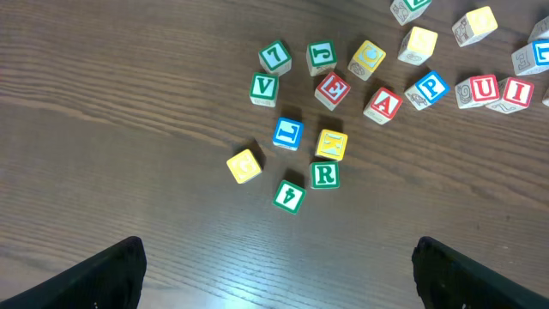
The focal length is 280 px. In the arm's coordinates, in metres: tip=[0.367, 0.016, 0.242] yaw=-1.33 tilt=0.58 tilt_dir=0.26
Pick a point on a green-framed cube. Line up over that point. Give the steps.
Green-framed cube: at (288, 200)
Spot straight below the gripper: (278, 207)
Gap right in the picture ≈ 0.012 m
Gap up in the picture ≈ 0.010 m
Picture right, in the arm's axes = (cos(yaw), sin(yaw)) = (cos(-1.33), sin(-1.33)) = (0.238, -0.971)
Picture up, in the arm's axes = (-sin(yaw), cos(yaw)) = (0.971, 0.238)
Move = gap right · picture right + gap up · picture up = 0.012 · (0.238, -0.971) + 0.010 · (0.971, 0.238) = (0.013, -0.009) m
Target = tip + move = (0.367, 0.016) + (0.013, -0.009) = (0.380, 0.007) m
Length of the move = √(0.013² + (-0.009)²) = 0.016 m
Lined up already (within 0.02 m)? 0.016 < 0.02, so yes
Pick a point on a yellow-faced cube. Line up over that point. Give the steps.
Yellow-faced cube: at (244, 167)
Spot straight below the gripper: (278, 207)
Gap right in the picture ≈ -0.038 m
Gap up in the picture ≈ 0.046 m
Picture right, in the arm's axes = (cos(yaw), sin(yaw)) = (cos(-1.33), sin(-1.33)) = (0.238, -0.971)
Picture up, in the arm's axes = (-sin(yaw), cos(yaw)) = (0.971, 0.238)
Move = gap right · picture right + gap up · picture up = -0.038 · (0.238, -0.971) + 0.046 · (0.971, 0.238) = (0.036, 0.048) m
Target = tip + move = (0.367, 0.016) + (0.036, 0.048) = (0.403, 0.064) m
Length of the move = √(0.036² + 0.048²) = 0.060 m
Lined up already (within 0.02 m)? 0.060 ≥ 0.02, so no
